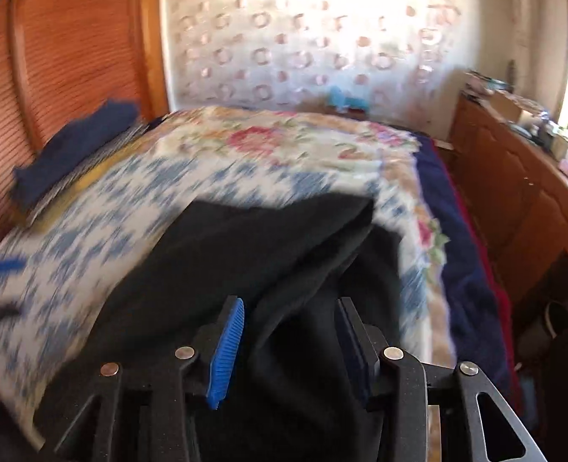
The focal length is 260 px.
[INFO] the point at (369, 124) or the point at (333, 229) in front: The point at (333, 229).
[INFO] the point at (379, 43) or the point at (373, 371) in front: The point at (373, 371).
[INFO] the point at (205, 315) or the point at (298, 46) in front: The point at (205, 315).
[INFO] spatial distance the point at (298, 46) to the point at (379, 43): 56 cm.
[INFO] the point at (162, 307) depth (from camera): 19 cm.
